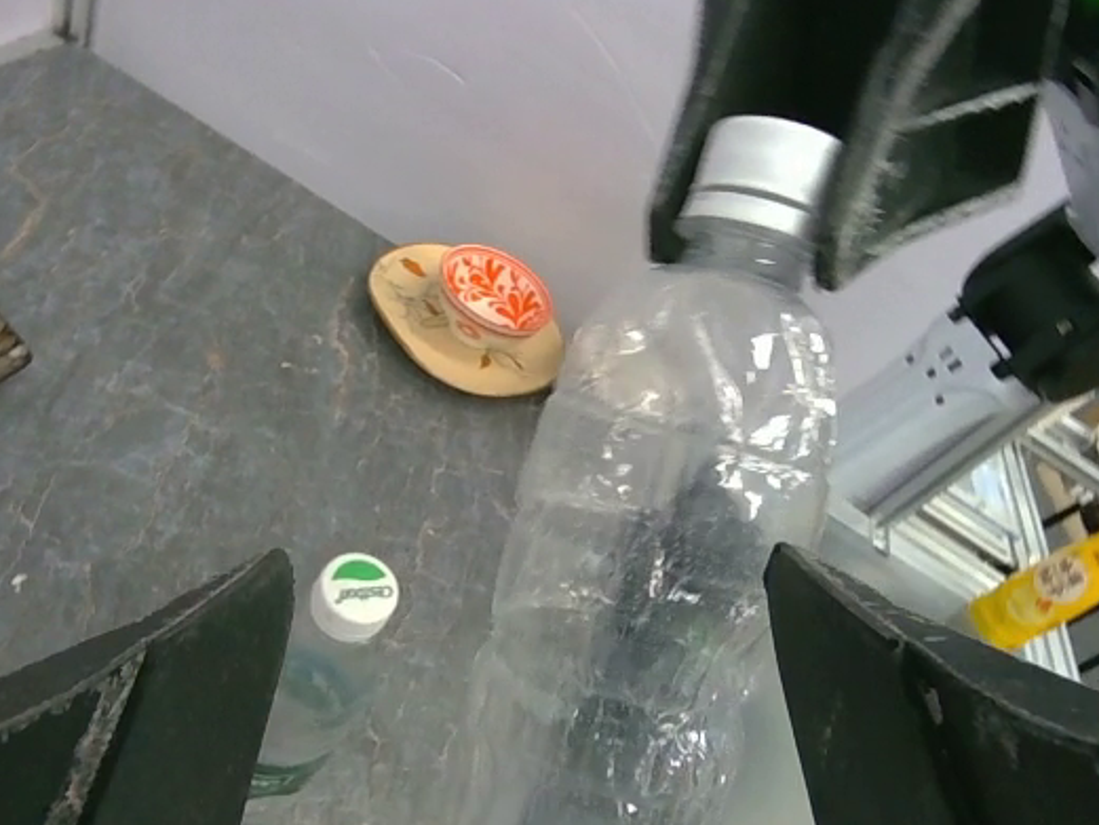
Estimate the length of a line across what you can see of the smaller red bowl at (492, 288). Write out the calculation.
Actual size: about 11.8 cm
Edges: (441, 260), (549, 321)
Size in pixels = sqrt((549 - 441)^2 + (321 - 260)^2) = 124 px
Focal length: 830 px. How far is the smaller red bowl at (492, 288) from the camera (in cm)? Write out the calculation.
Distance = focal length * actual size / size in pixels = 830 * 11.8 / 124 = 79.0 cm
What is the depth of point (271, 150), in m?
0.851
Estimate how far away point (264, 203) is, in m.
0.797
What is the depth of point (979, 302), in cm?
50.6
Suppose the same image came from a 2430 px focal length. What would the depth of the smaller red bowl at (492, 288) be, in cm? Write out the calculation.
Distance = focal length * actual size / size in pixels = 2430 * 11.8 / 124 = 231.2 cm
